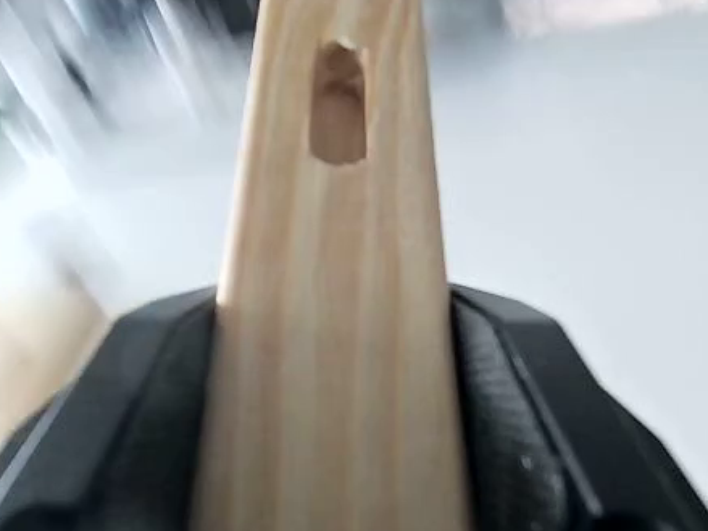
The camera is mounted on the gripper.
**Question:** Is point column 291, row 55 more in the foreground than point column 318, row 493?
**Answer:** No

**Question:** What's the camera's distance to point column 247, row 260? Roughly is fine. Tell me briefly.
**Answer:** Around 0.08 meters.

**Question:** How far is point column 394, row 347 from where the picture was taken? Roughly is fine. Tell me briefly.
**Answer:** That's 0.08 meters.

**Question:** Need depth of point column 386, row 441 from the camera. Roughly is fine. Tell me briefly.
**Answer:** Around 0.07 meters.

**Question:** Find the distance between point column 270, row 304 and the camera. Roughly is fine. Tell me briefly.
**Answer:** Depth: 0.08 meters.

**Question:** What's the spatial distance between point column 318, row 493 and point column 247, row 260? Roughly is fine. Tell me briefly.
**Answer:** I'd say 0.04 meters.

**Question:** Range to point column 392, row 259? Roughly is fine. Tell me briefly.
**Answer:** Somewhere near 0.09 meters.

